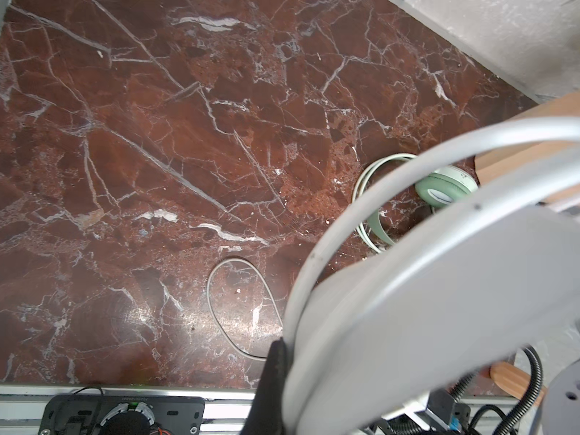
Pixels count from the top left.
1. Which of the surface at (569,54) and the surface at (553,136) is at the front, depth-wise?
the surface at (553,136)
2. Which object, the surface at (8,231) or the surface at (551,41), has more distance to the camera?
the surface at (551,41)
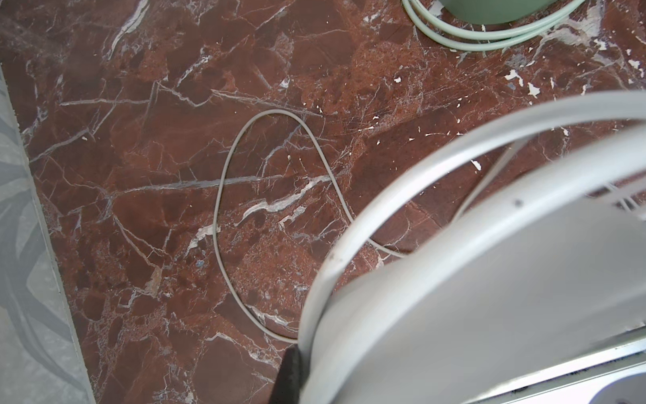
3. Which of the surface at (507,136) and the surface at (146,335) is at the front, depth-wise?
the surface at (507,136)
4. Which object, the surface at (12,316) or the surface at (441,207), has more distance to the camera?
the surface at (12,316)
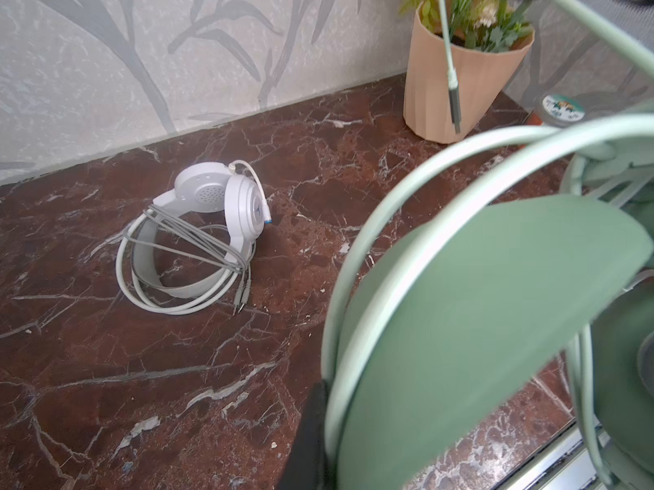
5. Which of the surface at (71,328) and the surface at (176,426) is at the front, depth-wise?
the surface at (176,426)
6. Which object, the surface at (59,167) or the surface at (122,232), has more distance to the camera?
the surface at (59,167)
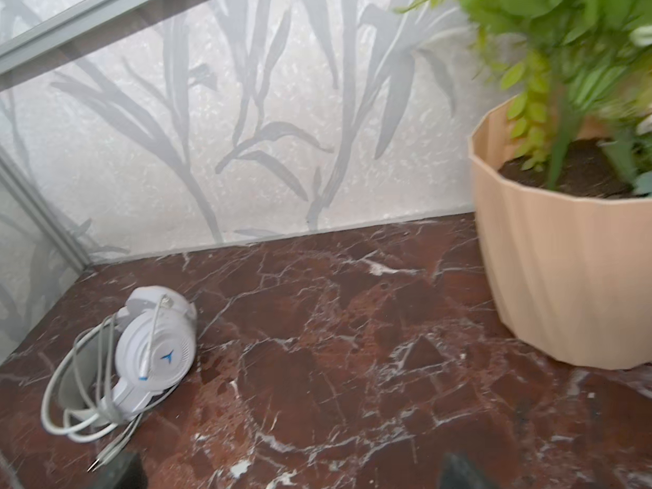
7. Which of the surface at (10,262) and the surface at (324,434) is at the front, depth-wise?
the surface at (324,434)
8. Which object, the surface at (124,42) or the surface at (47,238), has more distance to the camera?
the surface at (47,238)
